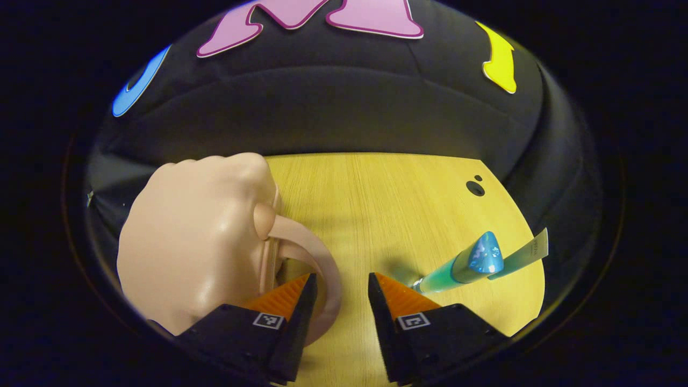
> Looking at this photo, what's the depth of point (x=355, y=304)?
18.4 centimeters
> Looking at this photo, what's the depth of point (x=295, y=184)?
33.7 centimeters
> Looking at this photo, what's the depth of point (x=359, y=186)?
33.9 centimeters
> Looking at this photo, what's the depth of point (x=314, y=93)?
25.1 centimeters
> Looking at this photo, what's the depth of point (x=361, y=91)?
25.2 centimeters
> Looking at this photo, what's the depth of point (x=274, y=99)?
24.8 centimeters
